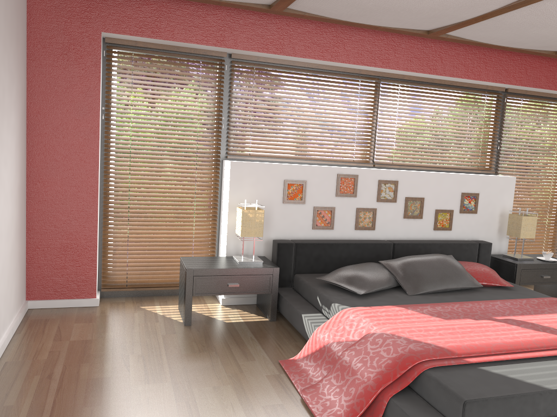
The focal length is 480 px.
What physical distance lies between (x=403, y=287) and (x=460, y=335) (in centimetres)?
98

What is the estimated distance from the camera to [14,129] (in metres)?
3.12

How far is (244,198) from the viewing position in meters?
3.97

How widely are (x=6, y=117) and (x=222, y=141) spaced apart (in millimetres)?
1717

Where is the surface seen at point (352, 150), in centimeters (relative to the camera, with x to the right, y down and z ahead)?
(69, -55, 451)

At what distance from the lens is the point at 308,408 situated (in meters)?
2.47

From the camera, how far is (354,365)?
2.49 m

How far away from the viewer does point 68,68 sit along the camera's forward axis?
11.6 ft

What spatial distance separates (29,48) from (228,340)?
2.51 meters

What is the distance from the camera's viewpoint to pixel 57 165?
360 centimetres

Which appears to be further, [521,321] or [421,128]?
[421,128]

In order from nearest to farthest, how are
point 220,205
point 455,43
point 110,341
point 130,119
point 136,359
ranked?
1. point 136,359
2. point 110,341
3. point 130,119
4. point 220,205
5. point 455,43

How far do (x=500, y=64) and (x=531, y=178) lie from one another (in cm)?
132

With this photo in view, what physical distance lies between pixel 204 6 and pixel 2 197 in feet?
6.79

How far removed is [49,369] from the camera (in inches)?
107

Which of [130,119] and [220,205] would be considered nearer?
[130,119]

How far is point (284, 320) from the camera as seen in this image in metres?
3.74

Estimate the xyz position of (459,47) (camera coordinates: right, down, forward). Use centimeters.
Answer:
(170, -152, 453)

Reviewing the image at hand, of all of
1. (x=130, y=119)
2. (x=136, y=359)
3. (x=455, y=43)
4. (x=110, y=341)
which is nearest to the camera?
(x=136, y=359)

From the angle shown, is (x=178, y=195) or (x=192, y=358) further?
(x=178, y=195)

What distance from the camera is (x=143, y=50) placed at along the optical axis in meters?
3.86

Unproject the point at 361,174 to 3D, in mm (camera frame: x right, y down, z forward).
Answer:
(740, -306, 4274)

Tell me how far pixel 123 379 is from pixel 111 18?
257 cm
